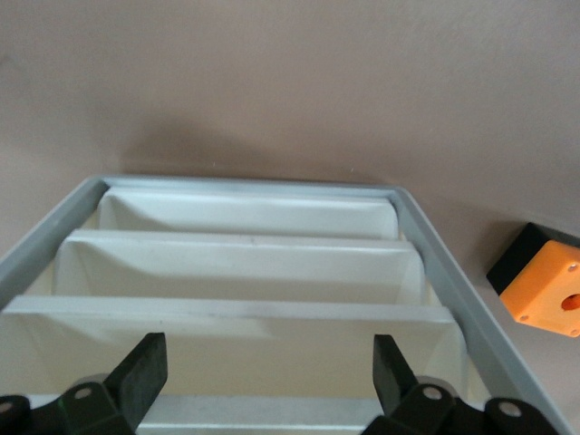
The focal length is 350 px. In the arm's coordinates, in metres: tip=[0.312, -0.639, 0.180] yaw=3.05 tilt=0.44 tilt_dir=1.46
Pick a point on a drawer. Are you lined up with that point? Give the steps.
Drawer: at (272, 414)
Spot straight below the gripper: (274, 304)
Offset right in the image ~ 0.001 m
Offset up in the image ~ -0.015 m
Image right, in the arm's axes = (cos(yaw), sin(yaw)) = (cos(3.05), sin(3.05)) = (-0.996, 0.091)
Image up, in the arm's axes = (-sin(yaw), cos(yaw)) = (-0.091, -0.996)
Move = offset right * image right + offset up * image up = 0.001 * (-0.996, 0.091) + (-0.015) * (-0.091, -0.996) = (0.000, 0.015) m
Goal = tip + move = (0.312, -0.639) + (0.000, 0.015) = (0.312, -0.624) m
Distance to move = sqrt(0.000**2 + 0.015**2) = 0.015 m
Lined up (within 0.02 m)? 0.015 < 0.02, so yes
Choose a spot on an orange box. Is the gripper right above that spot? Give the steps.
Orange box: at (545, 285)
Spot straight below the gripper: (274, 304)
Offset right in the image ~ 0.232 m
Offset up in the image ~ -0.072 m (measured in the arm's xy plane; from this camera angle, the point appears above the landing spot)
Image right, in the arm's axes = (cos(yaw), sin(yaw)) = (cos(3.05), sin(3.05)) = (-0.996, 0.091)
Image up, in the arm's axes = (-sin(yaw), cos(yaw)) = (-0.091, -0.996)
Move = offset right * image right + offset up * image up = 0.232 * (-0.996, 0.091) + (-0.072) * (-0.091, -0.996) = (-0.225, 0.093) m
Goal = tip + move = (0.312, -0.639) + (-0.225, 0.093) = (0.087, -0.546) m
Distance to move = sqrt((-0.225)**2 + 0.093**2) = 0.243 m
Lined up (within 0.02 m)? 0.243 >= 0.02, so no
